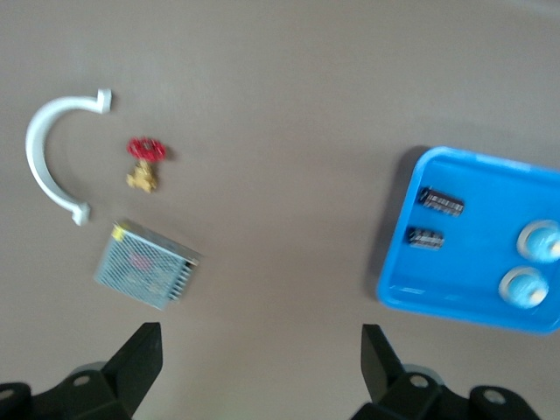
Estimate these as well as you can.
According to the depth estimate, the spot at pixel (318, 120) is 50.0cm from the camera.
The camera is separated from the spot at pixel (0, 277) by 55.3cm.
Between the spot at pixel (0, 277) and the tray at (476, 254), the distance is 78.9cm.
